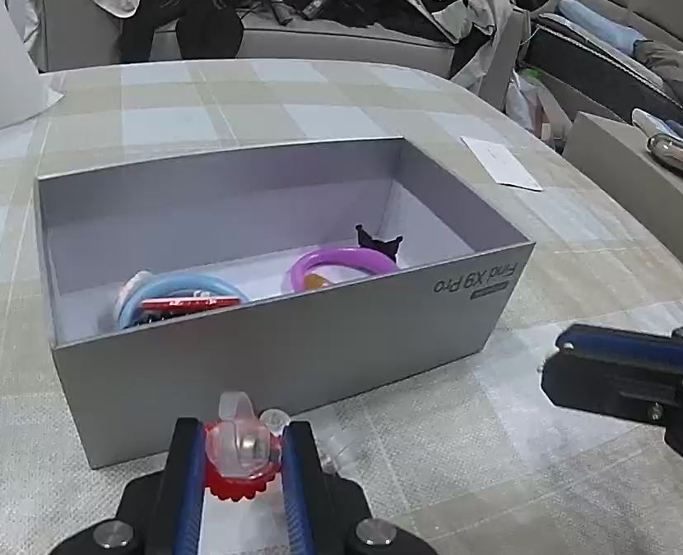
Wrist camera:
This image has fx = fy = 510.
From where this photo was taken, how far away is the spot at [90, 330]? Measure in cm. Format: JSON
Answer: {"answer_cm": 19.5}
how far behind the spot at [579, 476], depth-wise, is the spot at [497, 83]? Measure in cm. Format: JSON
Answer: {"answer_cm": 124.3}
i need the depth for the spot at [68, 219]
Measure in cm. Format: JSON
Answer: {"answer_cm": 18.7}
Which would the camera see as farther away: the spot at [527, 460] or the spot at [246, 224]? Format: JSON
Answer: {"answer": "spot at [246, 224]"}
